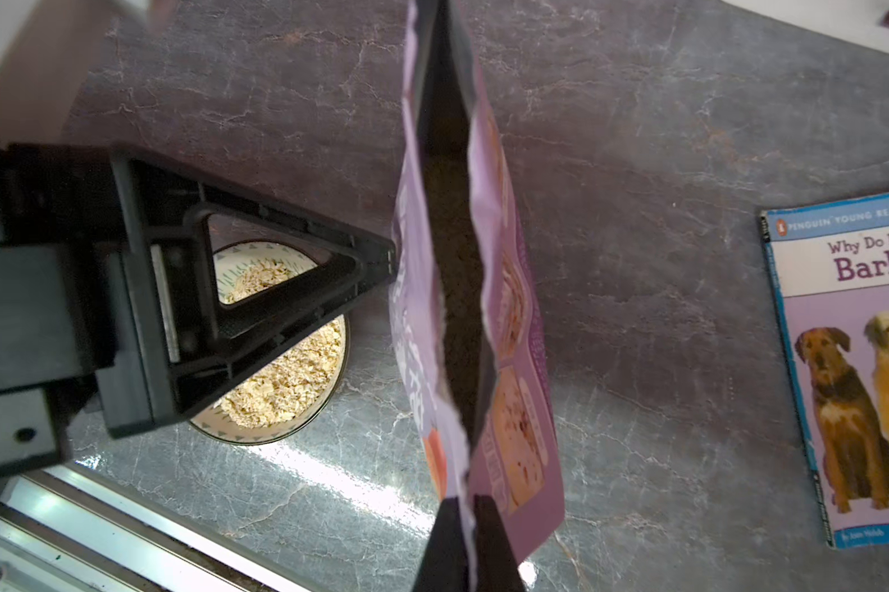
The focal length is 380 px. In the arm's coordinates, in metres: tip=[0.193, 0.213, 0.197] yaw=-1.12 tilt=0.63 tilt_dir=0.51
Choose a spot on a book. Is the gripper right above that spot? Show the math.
Book: pixel (887, 267)
Where the gripper would land: (474, 422)
Offset right in the picture ≈ 0.305 m
Offset up in the picture ≈ 0.108 m
Picture right, in the arm's axes = (cos(yaw), sin(yaw)) = (cos(-1.12), sin(-1.12)) = (0.436, -0.900)
Picture up, in the arm's axes = (-sin(yaw), cos(yaw)) = (0.900, 0.436)
Move = offset right × picture right + offset up × picture up = 0.305 × (0.436, -0.900) + 0.108 × (0.900, 0.436) = (0.230, -0.227) m
New position = tip + move = (0.193, 0.213) + (0.230, -0.227) = (0.423, -0.014) m
Distance to move = √(0.230² + (-0.227)²) = 0.323 m
Lined up (within 0.02 m)? 0.323 ≥ 0.02, so no
